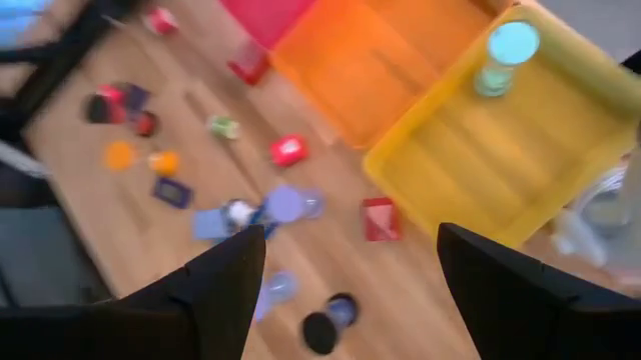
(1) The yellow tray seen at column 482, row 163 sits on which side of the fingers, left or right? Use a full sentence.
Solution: With respect to the fingers, the yellow tray seen at column 482, row 163 is located on the right.
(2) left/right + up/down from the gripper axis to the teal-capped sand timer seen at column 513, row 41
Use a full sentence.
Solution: The in-plane displacement from the gripper axis to the teal-capped sand timer seen at column 513, row 41 amounts to 17.6 cm right and 7.3 cm up.
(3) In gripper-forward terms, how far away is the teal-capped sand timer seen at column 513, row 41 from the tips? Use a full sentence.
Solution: To be level with the teal-capped sand timer seen at column 513, row 41, the gripper must still advance 25.3 cm.
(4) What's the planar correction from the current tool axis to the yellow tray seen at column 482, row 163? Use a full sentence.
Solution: Aligning the claw with the yellow tray seen at column 482, row 163 in the tool frame takes 18.8 cm right and 7.0 cm down.
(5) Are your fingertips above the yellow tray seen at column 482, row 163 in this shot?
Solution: No.
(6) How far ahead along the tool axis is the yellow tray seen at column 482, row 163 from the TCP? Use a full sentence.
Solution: In the pointing direction, the distance still to close between the jaws and the yellow tray seen at column 482, row 163 is 29.8 cm.
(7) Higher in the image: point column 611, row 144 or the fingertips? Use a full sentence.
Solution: In the image, point column 611, row 144 appears higher than the fingertips.
